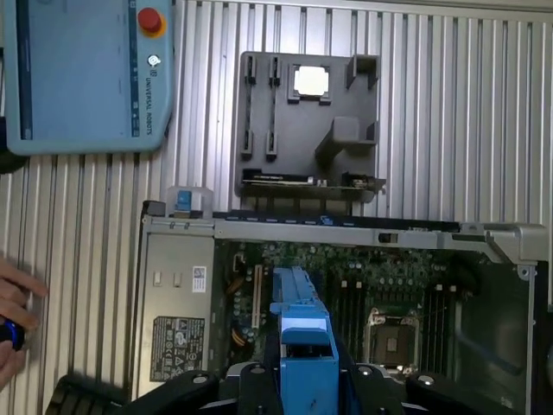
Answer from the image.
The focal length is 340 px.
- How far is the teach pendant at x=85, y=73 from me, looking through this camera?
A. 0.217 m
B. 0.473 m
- B
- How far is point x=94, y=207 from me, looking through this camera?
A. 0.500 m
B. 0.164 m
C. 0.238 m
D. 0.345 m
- A
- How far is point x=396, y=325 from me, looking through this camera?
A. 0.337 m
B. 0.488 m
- B
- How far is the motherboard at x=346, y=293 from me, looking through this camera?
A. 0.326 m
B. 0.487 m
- B
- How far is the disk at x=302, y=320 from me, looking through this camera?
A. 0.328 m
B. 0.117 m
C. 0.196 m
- B
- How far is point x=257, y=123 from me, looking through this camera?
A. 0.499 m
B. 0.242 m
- A
